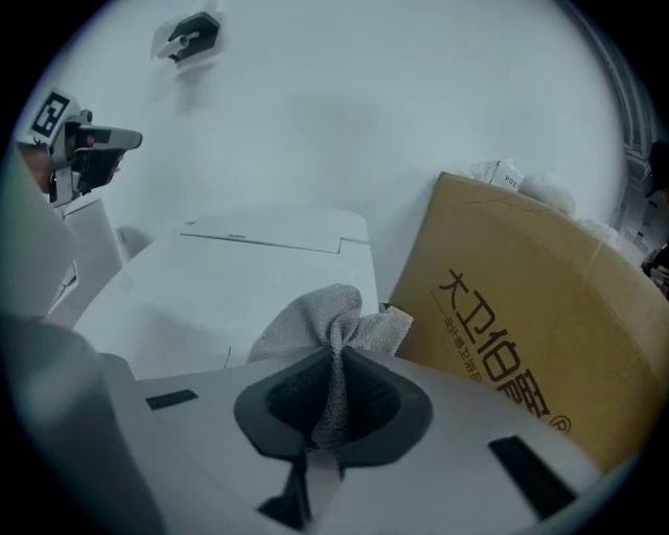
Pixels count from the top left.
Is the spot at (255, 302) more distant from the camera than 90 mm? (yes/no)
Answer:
yes
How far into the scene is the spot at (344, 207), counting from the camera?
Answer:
roughly 493 mm
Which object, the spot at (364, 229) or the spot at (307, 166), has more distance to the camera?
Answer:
the spot at (307, 166)
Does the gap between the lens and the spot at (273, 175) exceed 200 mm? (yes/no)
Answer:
yes
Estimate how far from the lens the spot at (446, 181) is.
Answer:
roughly 373 mm
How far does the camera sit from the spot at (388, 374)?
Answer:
roughly 67 mm
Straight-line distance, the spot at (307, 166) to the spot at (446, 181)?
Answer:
roughly 412 mm
